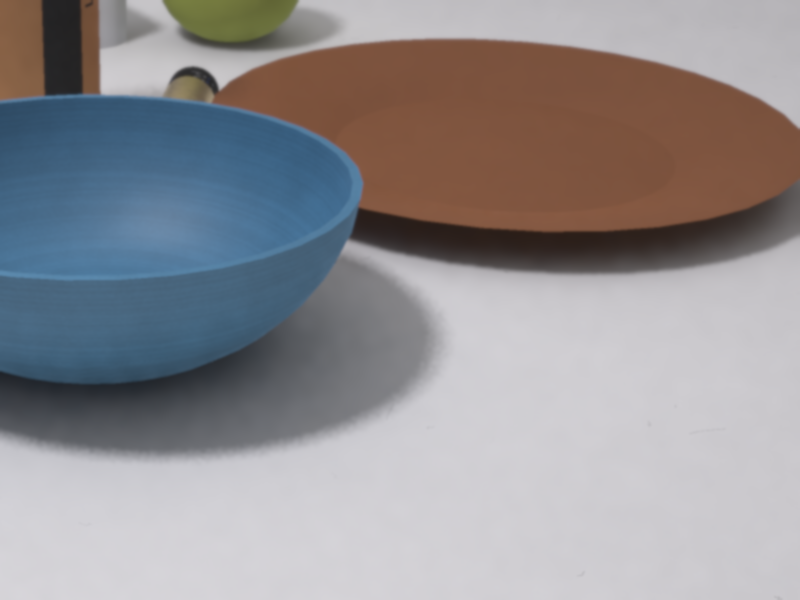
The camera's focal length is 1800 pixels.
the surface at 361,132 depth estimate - 720 mm
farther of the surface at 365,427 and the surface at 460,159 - the surface at 460,159
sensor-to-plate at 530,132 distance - 730 mm
